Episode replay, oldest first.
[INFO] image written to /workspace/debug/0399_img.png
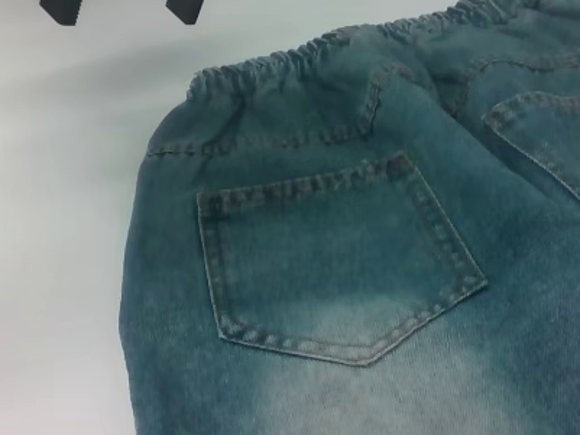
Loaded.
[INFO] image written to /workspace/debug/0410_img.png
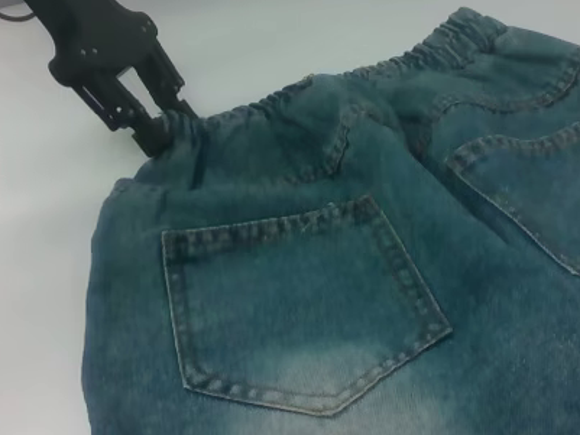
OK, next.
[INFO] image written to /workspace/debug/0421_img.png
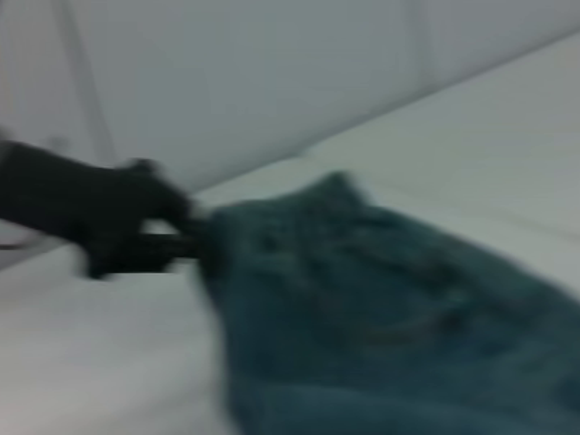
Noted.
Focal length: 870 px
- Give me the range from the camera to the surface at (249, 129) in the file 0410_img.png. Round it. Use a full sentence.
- From where the picture was taken, the surface at (249, 129) in the file 0410_img.png is about 51 centimetres away.
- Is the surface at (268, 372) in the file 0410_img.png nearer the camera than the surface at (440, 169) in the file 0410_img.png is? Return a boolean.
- True
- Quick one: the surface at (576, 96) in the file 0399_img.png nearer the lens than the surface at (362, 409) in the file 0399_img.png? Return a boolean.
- False
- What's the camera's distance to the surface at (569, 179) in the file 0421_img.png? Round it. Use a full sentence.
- As far as I can tell, the surface at (569, 179) in the file 0421_img.png is 69 centimetres from the camera.
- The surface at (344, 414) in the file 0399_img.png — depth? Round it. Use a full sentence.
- The surface at (344, 414) in the file 0399_img.png appears at a camera distance of 33 centimetres.
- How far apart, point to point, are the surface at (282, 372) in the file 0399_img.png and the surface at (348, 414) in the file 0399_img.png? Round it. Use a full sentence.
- The straight-line distance between the surface at (282, 372) in the file 0399_img.png and the surface at (348, 414) in the file 0399_img.png is 3 centimetres.
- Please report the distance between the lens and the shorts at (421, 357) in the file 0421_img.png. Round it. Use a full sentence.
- The range from the camera to the shorts at (421, 357) in the file 0421_img.png is 48 centimetres.
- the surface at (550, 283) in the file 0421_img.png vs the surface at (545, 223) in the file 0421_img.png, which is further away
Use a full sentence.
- Of the surface at (550, 283) in the file 0421_img.png and the surface at (545, 223) in the file 0421_img.png, the one with the larger depth is the surface at (545, 223) in the file 0421_img.png.
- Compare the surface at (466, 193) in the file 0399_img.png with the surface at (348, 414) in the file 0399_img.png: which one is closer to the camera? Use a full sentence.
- For the surface at (466, 193) in the file 0399_img.png versus the surface at (348, 414) in the file 0399_img.png, closer to the camera is the surface at (348, 414) in the file 0399_img.png.
